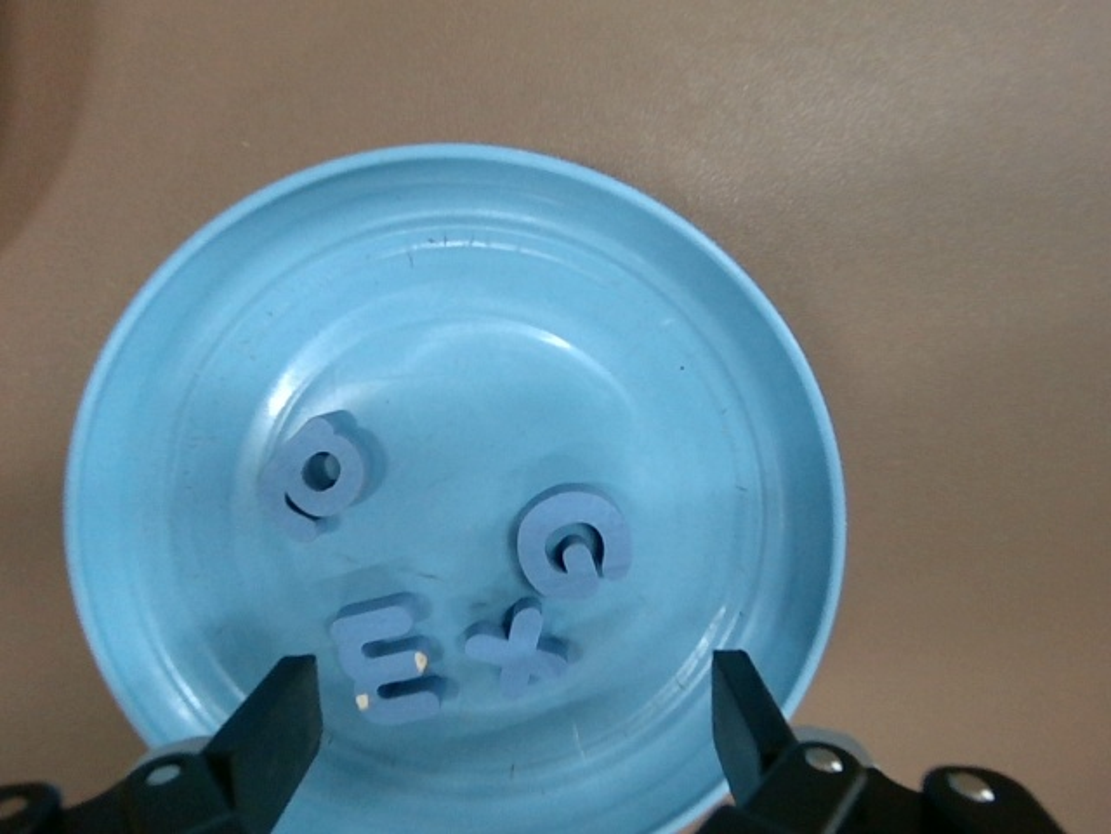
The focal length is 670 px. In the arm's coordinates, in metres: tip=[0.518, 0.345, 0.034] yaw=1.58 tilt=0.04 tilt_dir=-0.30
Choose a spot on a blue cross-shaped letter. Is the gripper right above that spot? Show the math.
Blue cross-shaped letter: pixel (526, 655)
Spot straight below the gripper: (521, 617)
Offset right in the image ≈ 0.001 m
Offset up in the image ≈ -0.014 m
Image right, in the arm's axes = (cos(yaw), sin(yaw)) = (cos(1.58), sin(1.58)) = (-0.009, 1.000)
Image up, in the arm's axes = (-sin(yaw), cos(yaw)) = (-1.000, -0.009)
Move = offset right × image right + offset up × image up = 0.001 × (-0.009, 1.000) + (-0.014) × (-1.000, -0.009) = (0.014, 0.001) m
Goal = tip + move = (0.518, 0.345) + (0.014, 0.001) = (0.532, 0.346) m
Distance to move = √(0.014² + 0.001²) = 0.014 m
Lined up (within 0.02 m)? 0.014 < 0.02, so yes
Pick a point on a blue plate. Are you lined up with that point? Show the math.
Blue plate: pixel (523, 330)
Spot straight below the gripper: (521, 617)
Offset right in the image ≈ 0.002 m
Offset up in the image ≈ 0.080 m
Image right, in the arm's axes = (cos(yaw), sin(yaw)) = (cos(1.58), sin(1.58)) = (-0.009, 1.000)
Image up, in the arm's axes = (-sin(yaw), cos(yaw)) = (-1.000, -0.009)
Move = offset right × image right + offset up × image up = 0.002 × (-0.009, 1.000) + 0.080 × (-1.000, -0.009) = (-0.080, 0.001) m
Goal = tip + move = (0.518, 0.345) + (-0.080, 0.001) = (0.438, 0.346) m
Distance to move = √((-0.080)² + 0.001²) = 0.080 m
Lined up (within 0.02 m)? 0.080 ≥ 0.02, so no
